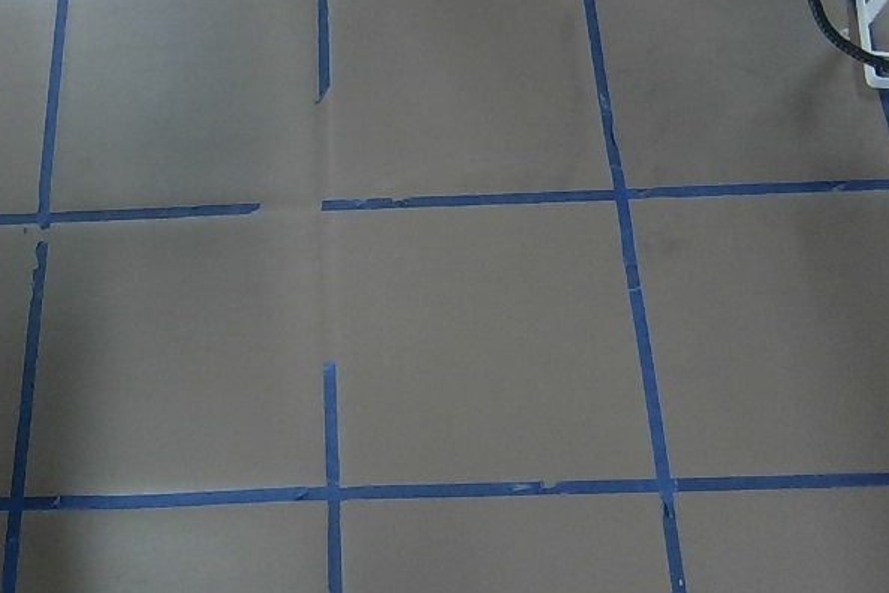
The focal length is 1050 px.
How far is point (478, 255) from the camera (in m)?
0.862
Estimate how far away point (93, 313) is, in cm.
85.8
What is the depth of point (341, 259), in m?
0.865
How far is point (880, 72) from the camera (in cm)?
89.9
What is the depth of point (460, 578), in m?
0.757
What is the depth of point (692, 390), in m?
0.803
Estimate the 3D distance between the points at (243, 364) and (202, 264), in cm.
9.4
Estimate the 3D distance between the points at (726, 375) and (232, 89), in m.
0.476
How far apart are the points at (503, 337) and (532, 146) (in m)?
0.176
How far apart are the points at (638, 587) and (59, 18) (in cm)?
69.3
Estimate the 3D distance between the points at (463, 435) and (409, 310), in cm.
10.7
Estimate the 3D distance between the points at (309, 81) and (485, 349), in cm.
28.9
